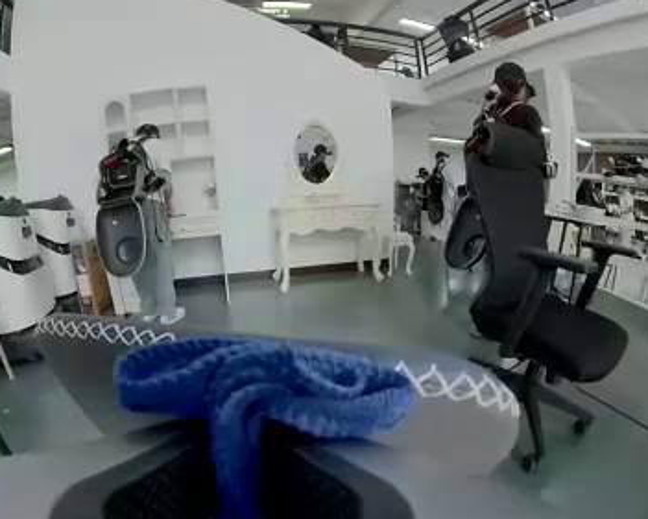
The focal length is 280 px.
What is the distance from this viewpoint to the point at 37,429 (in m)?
0.671

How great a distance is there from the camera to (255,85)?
2.319 meters

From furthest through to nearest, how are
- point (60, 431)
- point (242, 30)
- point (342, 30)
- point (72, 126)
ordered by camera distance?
point (342, 30) → point (242, 30) → point (72, 126) → point (60, 431)

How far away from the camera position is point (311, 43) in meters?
2.458

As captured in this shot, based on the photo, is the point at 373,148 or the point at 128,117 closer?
the point at 128,117

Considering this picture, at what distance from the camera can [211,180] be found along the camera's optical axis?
2322mm

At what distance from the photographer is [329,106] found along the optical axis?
2.660 m

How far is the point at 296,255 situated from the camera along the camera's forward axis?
2846mm

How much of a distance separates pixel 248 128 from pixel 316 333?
6.170 ft

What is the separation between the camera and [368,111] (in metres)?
2.843

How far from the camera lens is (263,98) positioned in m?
2.373

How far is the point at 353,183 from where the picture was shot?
2927 mm

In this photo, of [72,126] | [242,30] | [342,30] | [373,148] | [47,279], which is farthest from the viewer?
[342,30]

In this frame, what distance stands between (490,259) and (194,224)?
6.133 ft

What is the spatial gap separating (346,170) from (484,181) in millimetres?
1991

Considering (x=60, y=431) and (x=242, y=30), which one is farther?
(x=242, y=30)

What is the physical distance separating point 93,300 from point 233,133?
1.885m

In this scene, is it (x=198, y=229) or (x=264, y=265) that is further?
(x=264, y=265)

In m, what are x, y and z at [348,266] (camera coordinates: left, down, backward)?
(-0.265, 0.079, -3.120)

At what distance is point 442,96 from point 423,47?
3.438ft

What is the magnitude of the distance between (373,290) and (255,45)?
99.38 inches

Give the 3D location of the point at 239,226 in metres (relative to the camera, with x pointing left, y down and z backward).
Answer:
(0.786, -0.324, -2.533)

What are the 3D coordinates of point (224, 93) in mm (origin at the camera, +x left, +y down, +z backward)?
(815, -1518, -2212)
